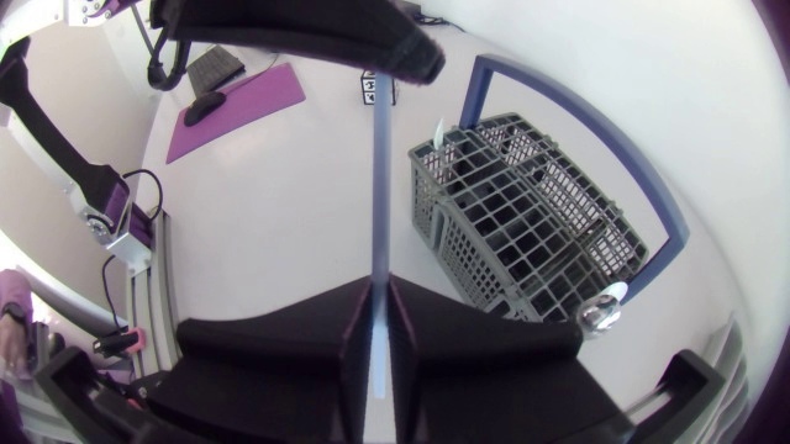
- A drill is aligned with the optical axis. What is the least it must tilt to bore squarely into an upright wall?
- approx. 58 degrees
